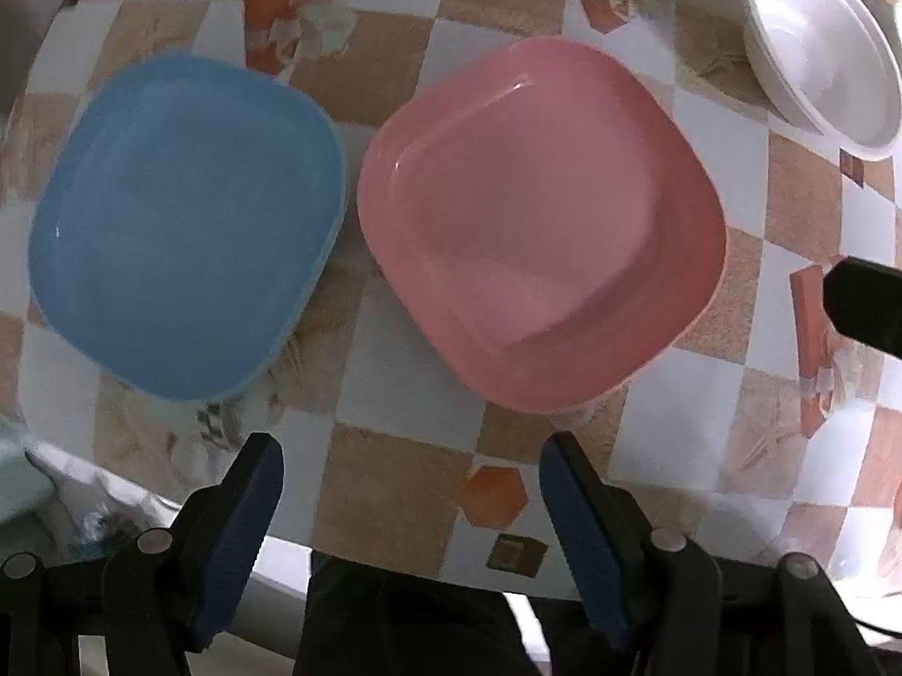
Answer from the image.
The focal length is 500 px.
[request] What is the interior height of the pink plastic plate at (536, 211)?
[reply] about 2.4 centimetres
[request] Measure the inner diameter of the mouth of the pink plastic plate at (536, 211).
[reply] about 14.0 centimetres
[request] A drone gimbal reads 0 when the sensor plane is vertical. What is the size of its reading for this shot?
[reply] about 87 deg
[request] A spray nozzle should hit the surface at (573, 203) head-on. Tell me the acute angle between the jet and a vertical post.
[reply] about 1 deg
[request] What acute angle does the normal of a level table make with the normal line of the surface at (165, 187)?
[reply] about 4 deg
